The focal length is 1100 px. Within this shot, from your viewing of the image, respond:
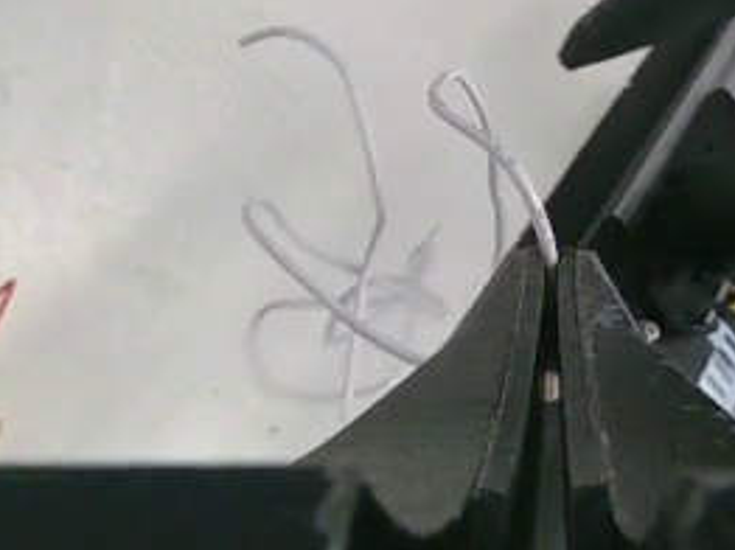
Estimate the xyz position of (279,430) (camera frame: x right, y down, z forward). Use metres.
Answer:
(-0.034, 0.062, 0.473)

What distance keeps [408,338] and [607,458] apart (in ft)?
1.431

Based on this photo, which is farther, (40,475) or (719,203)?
(719,203)

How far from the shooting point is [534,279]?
129 millimetres

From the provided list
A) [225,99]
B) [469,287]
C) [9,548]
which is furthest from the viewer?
[469,287]

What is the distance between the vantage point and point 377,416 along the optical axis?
92 millimetres

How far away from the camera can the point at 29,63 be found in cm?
44.6

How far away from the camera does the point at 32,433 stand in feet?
1.387

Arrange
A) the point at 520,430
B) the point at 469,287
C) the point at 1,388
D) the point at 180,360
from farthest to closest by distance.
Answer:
the point at 469,287 > the point at 180,360 > the point at 1,388 > the point at 520,430

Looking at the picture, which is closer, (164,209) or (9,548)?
(9,548)

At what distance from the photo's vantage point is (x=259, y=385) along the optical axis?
18.58 inches

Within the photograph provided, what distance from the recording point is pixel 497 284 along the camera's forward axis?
0.127 meters

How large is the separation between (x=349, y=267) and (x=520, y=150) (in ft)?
0.420

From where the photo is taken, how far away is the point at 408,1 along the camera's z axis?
0.552 metres

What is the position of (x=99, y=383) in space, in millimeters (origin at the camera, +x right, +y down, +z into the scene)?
(-97, 39, 438)

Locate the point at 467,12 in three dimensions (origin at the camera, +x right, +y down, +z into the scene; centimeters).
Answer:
(5.2, -13.8, 57.1)

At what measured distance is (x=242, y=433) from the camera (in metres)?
0.464

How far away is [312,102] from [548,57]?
15.7 centimetres

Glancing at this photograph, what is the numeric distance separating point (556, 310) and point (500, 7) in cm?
49.3

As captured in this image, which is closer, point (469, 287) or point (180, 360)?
point (180, 360)

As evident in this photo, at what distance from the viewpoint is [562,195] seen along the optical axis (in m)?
0.588

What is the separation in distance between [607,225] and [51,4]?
301 millimetres

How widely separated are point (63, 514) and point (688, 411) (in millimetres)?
63
